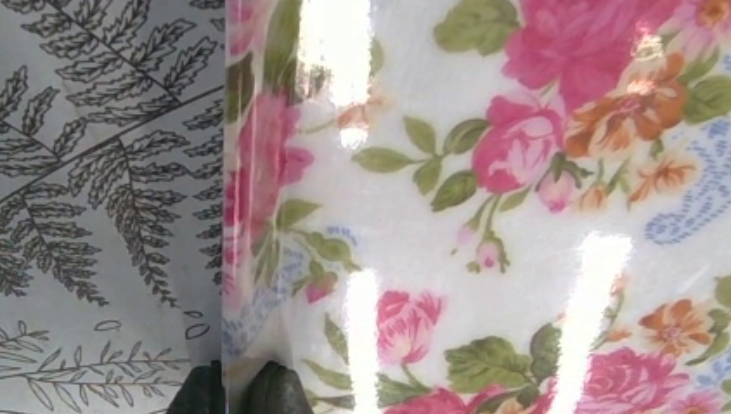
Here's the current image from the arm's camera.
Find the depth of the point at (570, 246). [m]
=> About 0.142 m.
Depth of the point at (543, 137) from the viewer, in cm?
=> About 12.8 cm.
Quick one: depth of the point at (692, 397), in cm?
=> About 17.3 cm.
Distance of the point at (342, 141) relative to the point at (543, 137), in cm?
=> About 3.3 cm.
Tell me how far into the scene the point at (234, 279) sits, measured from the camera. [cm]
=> About 12.7 cm.
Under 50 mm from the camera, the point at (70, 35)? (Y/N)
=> N.
